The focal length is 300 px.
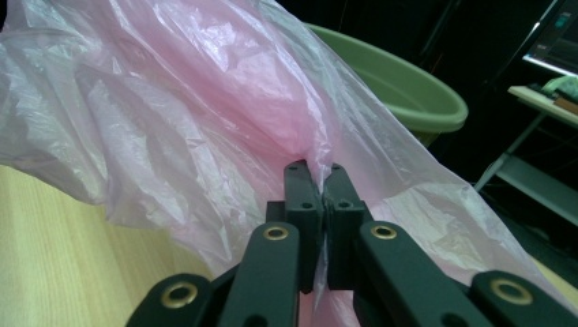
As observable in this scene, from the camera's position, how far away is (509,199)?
6.140 ft

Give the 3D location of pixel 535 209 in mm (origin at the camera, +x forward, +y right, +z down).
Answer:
(1797, 1507, 280)

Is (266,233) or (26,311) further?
(26,311)

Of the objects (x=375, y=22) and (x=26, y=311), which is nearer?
(x=26, y=311)

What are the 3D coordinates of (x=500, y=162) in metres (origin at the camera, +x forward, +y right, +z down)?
(1.693, 1.223, -0.004)

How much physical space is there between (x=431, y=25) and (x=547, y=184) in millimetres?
1120

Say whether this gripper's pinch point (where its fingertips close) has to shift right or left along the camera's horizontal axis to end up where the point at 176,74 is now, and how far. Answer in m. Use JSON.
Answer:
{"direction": "left", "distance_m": 0.057}

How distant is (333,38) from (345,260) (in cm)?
33.1

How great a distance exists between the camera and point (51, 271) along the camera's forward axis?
0.773 ft

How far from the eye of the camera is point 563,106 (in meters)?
1.23

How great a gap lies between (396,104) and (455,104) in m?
0.08

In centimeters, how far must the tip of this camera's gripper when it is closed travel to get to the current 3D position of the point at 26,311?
24.0

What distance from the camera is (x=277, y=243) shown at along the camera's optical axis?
6.6 cm

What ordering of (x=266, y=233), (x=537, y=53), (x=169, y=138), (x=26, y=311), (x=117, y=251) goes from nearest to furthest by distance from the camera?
(x=266, y=233) < (x=169, y=138) < (x=26, y=311) < (x=117, y=251) < (x=537, y=53)

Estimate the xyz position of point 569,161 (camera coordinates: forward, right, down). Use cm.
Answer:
(159.0, 151.5, -1.1)

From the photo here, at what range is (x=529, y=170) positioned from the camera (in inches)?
65.25

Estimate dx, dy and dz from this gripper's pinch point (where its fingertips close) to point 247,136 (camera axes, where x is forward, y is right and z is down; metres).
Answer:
(0.014, -0.026, -0.018)

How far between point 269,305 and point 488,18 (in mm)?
2021

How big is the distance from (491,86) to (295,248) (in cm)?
176.3

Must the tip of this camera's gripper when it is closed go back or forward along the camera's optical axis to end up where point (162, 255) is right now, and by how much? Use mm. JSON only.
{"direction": "forward", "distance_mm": 163}

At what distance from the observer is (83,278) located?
239 mm

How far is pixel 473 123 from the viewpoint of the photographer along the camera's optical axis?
159.1 centimetres

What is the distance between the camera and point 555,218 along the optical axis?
1.74 m

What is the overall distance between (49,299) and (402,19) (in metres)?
1.86

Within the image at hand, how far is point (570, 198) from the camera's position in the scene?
1558 millimetres

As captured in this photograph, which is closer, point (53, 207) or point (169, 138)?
point (169, 138)

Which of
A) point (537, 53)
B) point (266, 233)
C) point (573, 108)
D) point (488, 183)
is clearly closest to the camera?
point (266, 233)
